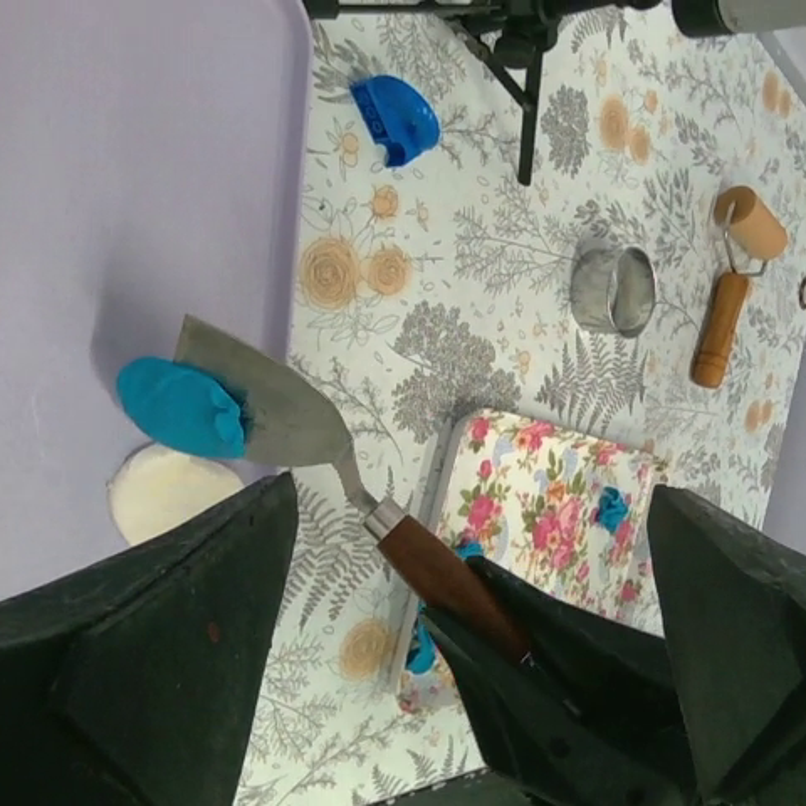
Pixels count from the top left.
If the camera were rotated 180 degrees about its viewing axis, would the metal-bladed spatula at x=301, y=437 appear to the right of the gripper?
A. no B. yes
B
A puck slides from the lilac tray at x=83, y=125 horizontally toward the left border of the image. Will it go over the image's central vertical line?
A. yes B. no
B
